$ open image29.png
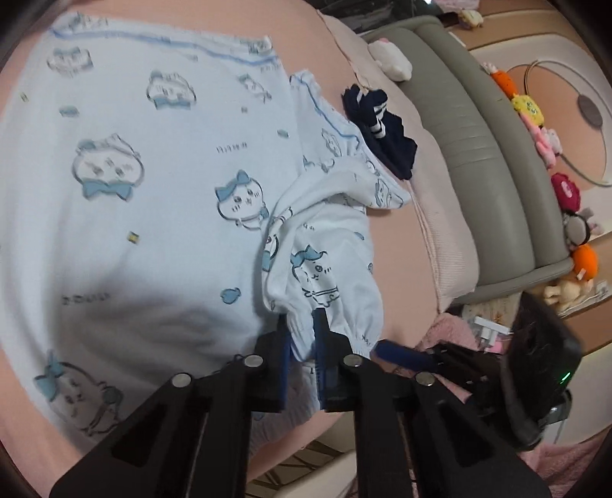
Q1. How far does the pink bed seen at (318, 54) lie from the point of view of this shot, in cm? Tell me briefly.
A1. 37.7 centimeters.

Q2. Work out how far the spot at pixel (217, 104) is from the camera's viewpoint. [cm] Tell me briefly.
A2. 13.8 centimeters or so.

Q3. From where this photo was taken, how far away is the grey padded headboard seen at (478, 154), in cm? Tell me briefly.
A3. Estimated at 70.3 centimeters.

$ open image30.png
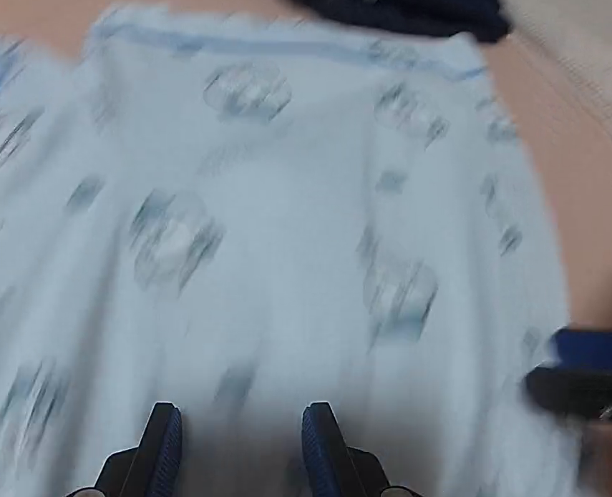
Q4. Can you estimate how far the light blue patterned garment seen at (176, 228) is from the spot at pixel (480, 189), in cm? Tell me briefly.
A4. 15.8 centimeters

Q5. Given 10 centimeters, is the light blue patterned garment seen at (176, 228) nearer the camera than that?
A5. no

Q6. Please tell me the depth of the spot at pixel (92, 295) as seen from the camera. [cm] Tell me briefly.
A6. 13.5 centimeters or so.

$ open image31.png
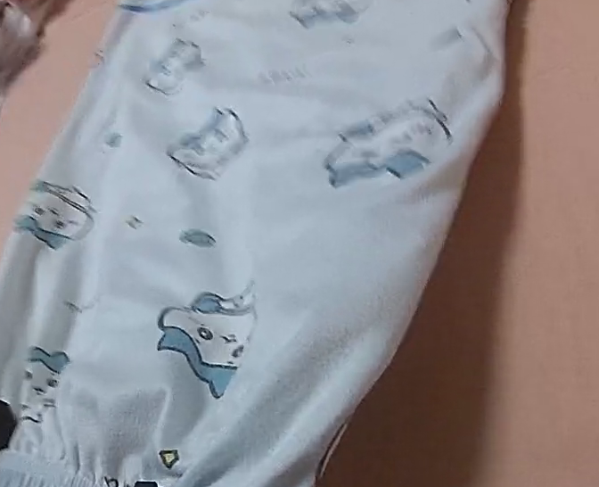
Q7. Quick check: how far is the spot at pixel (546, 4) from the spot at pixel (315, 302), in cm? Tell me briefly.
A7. About 17.6 centimeters apart.

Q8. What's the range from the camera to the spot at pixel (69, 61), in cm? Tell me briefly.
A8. Estimated at 38.4 centimeters.

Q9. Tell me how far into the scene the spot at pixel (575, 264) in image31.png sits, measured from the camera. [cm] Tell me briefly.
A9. About 15.4 centimeters.

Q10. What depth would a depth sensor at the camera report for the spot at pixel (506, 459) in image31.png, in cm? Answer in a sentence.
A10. Its depth is about 13.6 centimeters.

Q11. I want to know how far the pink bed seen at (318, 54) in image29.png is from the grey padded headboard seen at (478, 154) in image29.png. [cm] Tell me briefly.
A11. Somewhere around 76.5 centimeters.

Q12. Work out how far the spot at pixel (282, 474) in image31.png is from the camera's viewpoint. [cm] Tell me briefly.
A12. About 11.2 centimeters from the camera.

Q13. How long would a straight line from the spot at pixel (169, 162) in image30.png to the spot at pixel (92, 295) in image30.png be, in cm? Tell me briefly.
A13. Somewhere around 6.8 centimeters.

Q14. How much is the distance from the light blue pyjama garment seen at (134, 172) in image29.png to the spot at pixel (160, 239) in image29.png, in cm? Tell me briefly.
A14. About 3.7 centimeters, straight-line.

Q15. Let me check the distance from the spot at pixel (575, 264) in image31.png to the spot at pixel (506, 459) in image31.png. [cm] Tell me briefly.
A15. 6.2 centimeters

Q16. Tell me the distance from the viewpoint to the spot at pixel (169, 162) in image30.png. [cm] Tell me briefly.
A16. Approximately 17.6 centimeters.

